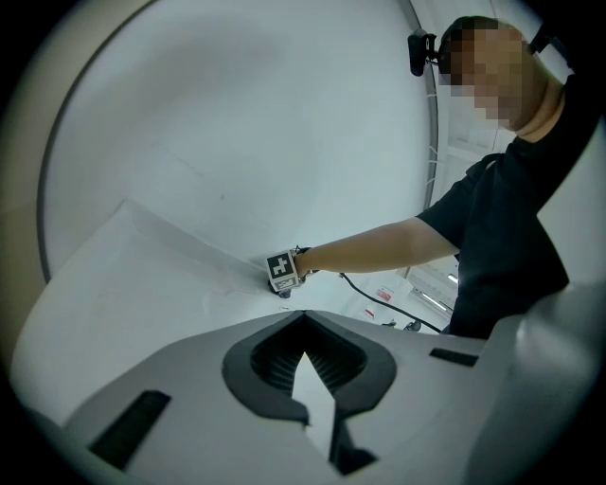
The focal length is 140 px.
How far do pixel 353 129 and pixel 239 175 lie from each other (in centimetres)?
47.3

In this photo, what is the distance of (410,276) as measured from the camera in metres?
5.108

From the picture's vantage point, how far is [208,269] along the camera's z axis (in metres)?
0.322

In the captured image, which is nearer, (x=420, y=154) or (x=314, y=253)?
(x=314, y=253)

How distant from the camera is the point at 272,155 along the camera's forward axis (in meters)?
0.348

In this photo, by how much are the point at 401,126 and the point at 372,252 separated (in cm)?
98.3

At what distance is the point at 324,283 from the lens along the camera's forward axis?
828 millimetres

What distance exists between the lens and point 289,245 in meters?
0.524

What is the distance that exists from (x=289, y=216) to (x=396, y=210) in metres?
1.079

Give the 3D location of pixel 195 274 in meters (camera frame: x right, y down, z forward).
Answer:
(-0.247, 0.077, 0.279)

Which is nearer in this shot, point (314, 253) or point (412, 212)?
point (314, 253)

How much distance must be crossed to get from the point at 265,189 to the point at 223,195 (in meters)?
0.113

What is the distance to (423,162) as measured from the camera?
1.193 metres

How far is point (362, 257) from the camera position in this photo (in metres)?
0.281

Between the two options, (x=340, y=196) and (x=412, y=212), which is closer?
(x=340, y=196)

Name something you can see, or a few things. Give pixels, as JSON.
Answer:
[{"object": "black cable", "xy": [402, 312]}]

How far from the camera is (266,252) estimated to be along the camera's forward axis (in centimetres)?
47.2

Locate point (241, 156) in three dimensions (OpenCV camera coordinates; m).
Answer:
(-0.149, -0.203, 0.304)
